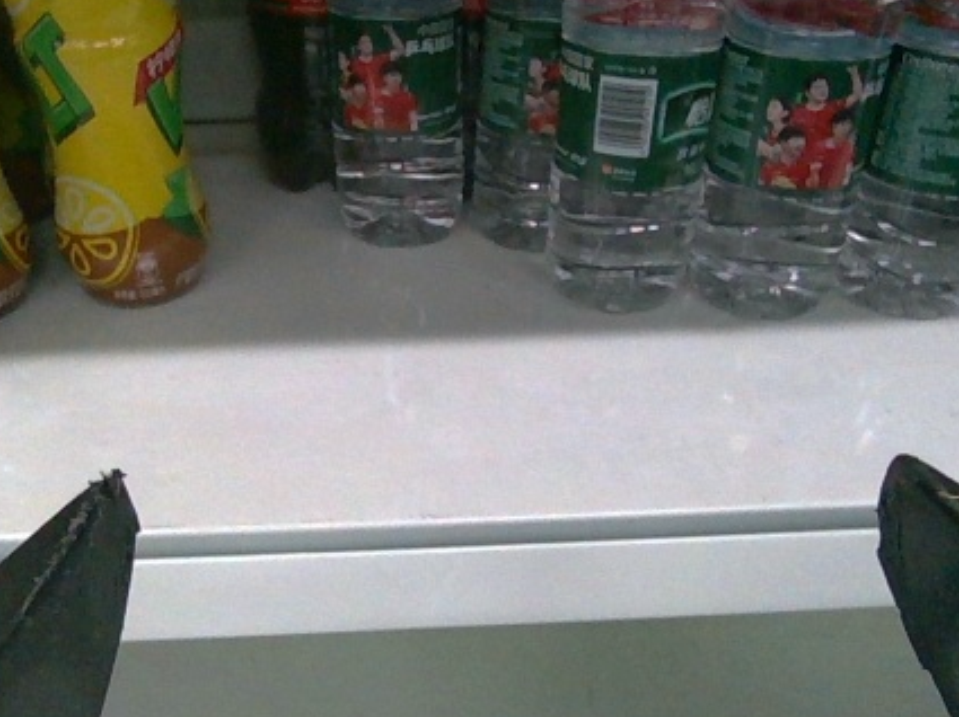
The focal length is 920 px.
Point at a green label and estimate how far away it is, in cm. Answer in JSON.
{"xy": [632, 109], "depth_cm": 35.6}
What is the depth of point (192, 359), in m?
0.377
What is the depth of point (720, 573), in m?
0.300
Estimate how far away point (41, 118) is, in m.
0.369
